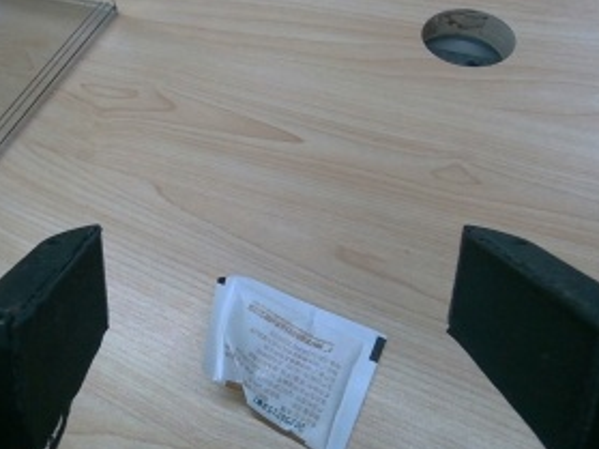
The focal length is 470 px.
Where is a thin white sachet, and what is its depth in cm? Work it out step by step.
Location: (286, 349)
Opposite edges: (208, 335), (364, 401)
Apparent size = sqrt((364 - 208)^2 + (401 - 335)^2) = 169 px
Actual size ≈ 6.1 cm
Depth = focal length * actual size / apparent size = 470 * 6.1 / 169 = 17.0 cm
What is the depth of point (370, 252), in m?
0.20
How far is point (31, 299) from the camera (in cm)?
6.9
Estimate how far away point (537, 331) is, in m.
0.07
